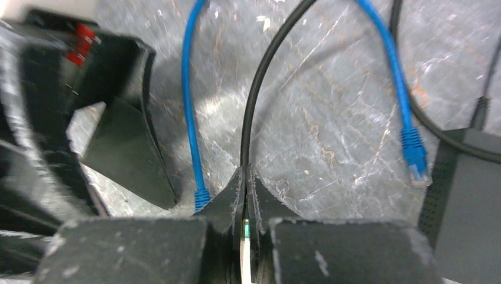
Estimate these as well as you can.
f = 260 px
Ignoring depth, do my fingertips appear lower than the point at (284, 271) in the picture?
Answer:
no
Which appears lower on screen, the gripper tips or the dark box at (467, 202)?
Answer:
the dark box at (467, 202)
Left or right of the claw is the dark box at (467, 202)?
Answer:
right
